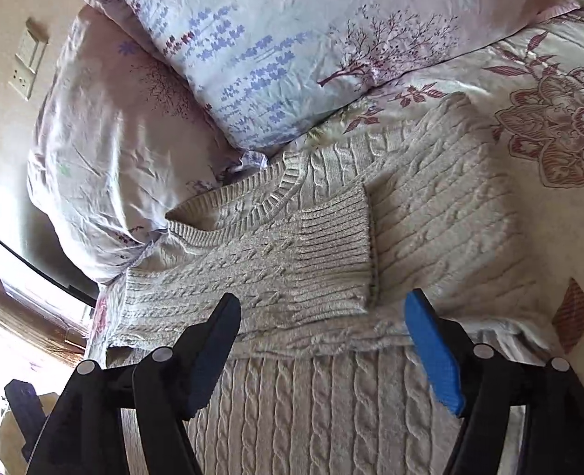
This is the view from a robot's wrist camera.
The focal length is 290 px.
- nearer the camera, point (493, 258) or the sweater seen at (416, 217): point (493, 258)
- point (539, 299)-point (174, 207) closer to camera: point (539, 299)
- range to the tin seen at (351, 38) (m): not in view
